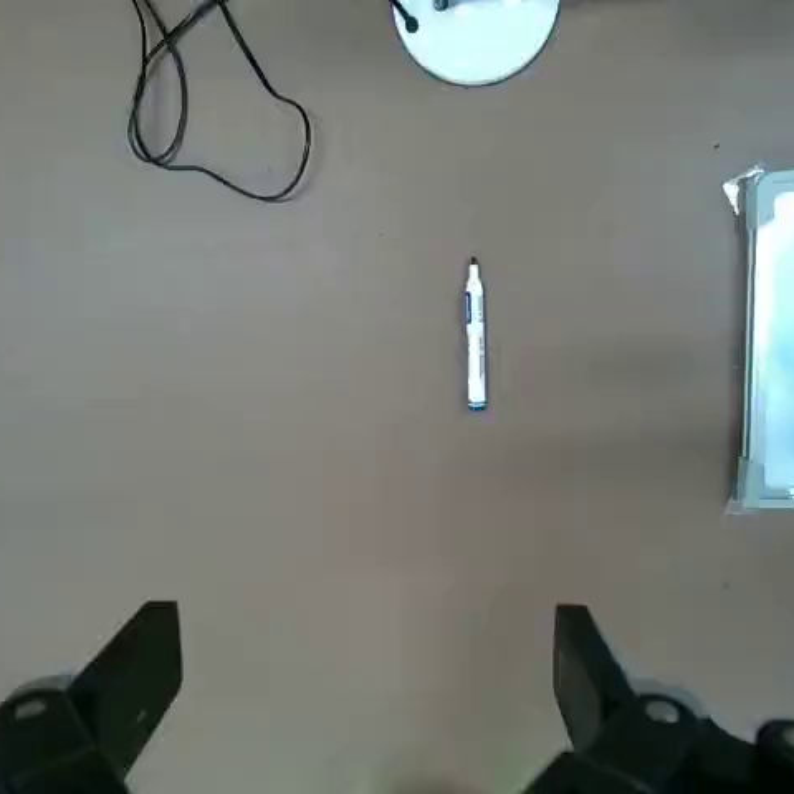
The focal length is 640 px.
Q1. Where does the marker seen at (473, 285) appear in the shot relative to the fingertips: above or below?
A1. The marker seen at (473, 285) appears above the fingertips in the shot.

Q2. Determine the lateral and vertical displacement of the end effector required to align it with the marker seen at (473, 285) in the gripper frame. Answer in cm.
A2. Move the gripper 6.2 centimeters to the right and 10.4 centimeters up.

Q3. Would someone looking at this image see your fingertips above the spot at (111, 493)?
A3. No.

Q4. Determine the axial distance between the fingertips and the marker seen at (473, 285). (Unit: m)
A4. Around 0.432 meters to go.

